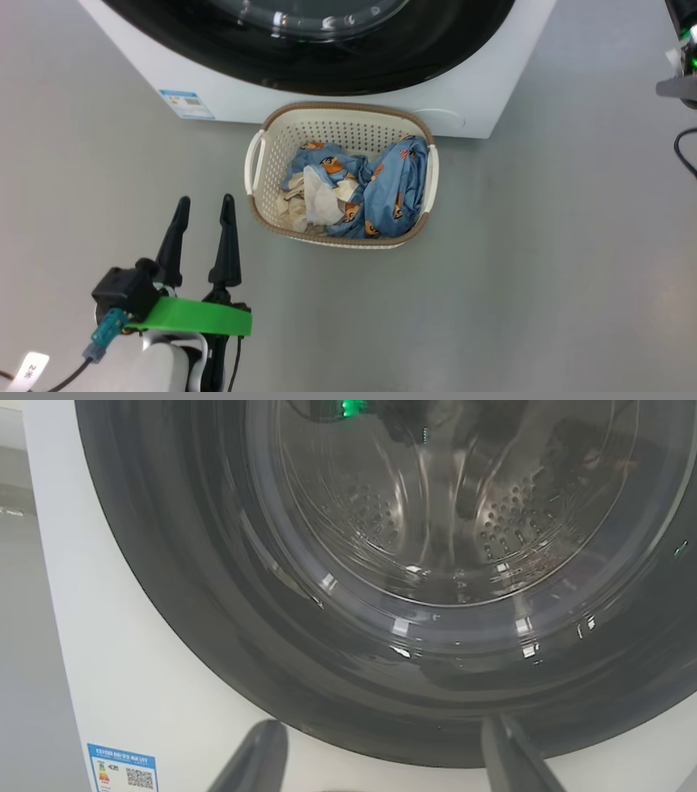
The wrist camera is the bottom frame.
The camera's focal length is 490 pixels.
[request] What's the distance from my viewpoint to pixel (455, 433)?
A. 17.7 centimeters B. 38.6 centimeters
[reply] B. 38.6 centimeters
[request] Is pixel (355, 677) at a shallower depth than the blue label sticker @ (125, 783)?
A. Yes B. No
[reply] A. Yes
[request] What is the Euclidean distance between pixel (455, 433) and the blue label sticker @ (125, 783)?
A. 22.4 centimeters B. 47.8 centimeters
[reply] B. 47.8 centimeters
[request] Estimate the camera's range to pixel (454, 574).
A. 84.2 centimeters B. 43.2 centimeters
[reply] B. 43.2 centimeters
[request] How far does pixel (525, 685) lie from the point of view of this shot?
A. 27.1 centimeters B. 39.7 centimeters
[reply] B. 39.7 centimeters
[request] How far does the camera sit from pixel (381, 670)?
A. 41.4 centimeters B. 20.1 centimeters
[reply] A. 41.4 centimeters
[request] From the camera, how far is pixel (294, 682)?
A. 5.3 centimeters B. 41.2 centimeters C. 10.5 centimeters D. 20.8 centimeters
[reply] B. 41.2 centimeters
